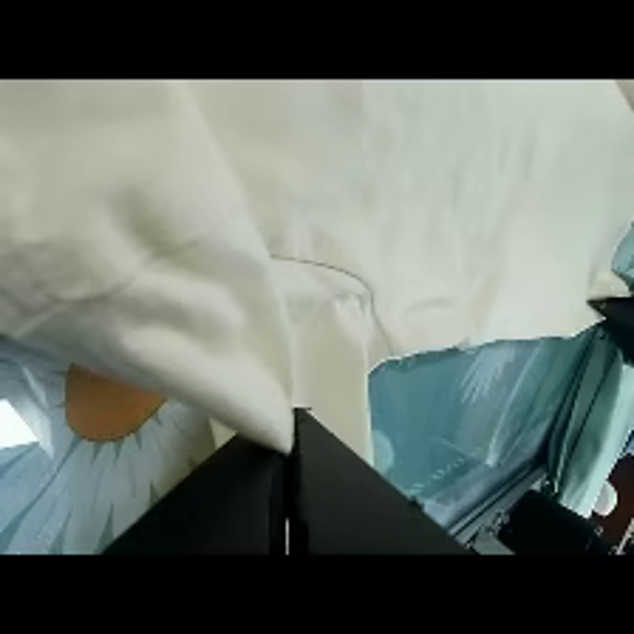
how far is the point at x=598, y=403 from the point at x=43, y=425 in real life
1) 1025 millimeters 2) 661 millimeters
2)
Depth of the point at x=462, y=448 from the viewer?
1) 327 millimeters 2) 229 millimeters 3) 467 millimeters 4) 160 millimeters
3)
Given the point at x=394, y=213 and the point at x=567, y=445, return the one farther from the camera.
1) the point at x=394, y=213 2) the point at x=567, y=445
2)
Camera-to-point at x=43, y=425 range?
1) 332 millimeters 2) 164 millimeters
2)
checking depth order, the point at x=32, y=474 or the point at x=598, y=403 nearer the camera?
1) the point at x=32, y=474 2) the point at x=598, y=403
1)
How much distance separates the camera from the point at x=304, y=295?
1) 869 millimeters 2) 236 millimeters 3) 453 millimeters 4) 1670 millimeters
2)
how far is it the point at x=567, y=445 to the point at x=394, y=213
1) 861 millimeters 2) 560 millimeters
2)
